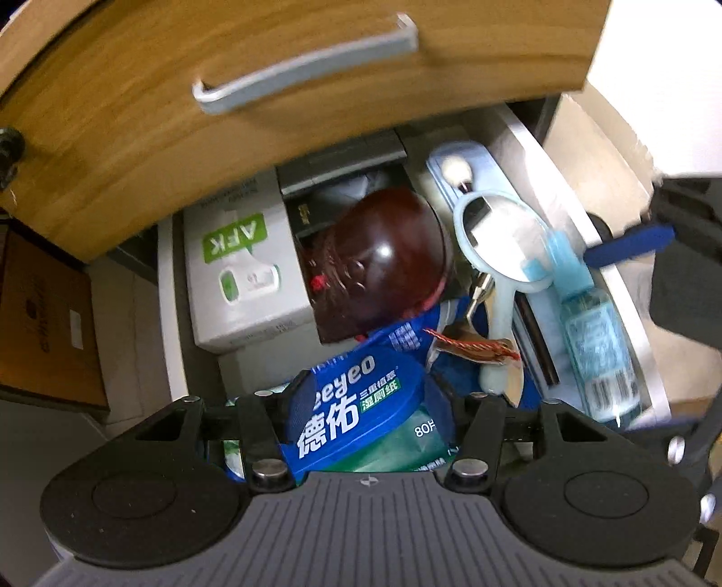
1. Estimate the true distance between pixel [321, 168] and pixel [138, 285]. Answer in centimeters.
61.9 cm
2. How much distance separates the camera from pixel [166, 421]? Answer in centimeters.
7.9 cm
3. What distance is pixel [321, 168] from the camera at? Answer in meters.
0.253 m
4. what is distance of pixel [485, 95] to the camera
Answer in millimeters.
153 mm
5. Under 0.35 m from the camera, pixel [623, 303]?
yes
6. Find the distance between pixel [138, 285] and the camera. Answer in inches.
24.9 in
